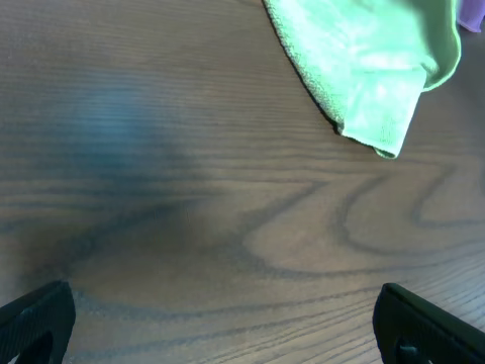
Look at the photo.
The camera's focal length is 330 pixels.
Up or down, in the image from the gripper's camera, to point the fingers at the cloth near (372, 49)? Tell me briefly.

Looks like up.

How far is the cloth near (372, 49) from where the picture was taken? Round it. Tell me briefly.

Maybe 32 centimeters.

The gripper needs to line up with the cloth near (372, 49); what side-to-side move does that take? Round it. Tell me briefly.

Just about 15 centimeters to the right.

